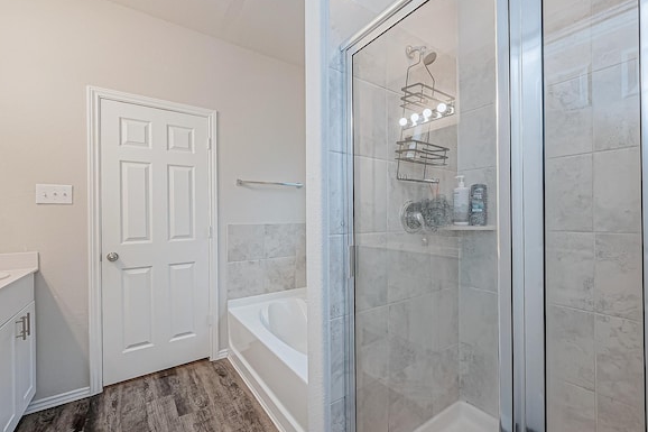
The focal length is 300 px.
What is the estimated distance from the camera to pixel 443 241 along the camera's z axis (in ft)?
4.35

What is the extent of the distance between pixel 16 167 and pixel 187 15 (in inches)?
56.9

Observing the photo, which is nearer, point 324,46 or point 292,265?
point 324,46

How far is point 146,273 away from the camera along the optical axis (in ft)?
7.02

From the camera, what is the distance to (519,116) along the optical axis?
77 cm

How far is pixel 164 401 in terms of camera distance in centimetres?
186

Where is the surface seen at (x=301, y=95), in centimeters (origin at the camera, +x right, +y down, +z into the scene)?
(-21, -113, 281)

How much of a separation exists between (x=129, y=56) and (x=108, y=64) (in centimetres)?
15

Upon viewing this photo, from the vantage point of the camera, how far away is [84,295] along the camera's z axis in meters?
1.94

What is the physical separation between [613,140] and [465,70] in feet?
1.81

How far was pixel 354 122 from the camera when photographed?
3.79ft

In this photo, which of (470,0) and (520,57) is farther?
(470,0)

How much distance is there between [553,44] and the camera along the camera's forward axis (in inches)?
35.9

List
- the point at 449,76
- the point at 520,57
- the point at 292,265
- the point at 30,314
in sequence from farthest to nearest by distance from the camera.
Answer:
the point at 292,265, the point at 30,314, the point at 449,76, the point at 520,57

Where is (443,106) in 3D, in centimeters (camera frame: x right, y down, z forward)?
(50, -46, 124)

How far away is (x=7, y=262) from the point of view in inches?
67.8

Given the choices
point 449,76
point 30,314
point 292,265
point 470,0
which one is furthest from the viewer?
point 292,265

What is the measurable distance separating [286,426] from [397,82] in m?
1.74

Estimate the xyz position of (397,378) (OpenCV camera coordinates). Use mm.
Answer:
(311, 683, 1257)

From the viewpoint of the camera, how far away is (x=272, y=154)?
268 cm

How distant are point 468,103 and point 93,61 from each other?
2.27 m

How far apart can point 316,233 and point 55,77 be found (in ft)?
6.52

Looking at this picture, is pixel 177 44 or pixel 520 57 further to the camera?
pixel 177 44
